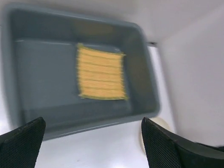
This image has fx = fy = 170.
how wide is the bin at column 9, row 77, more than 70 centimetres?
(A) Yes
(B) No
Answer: B
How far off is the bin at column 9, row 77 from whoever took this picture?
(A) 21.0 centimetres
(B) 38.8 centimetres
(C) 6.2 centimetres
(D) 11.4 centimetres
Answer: B
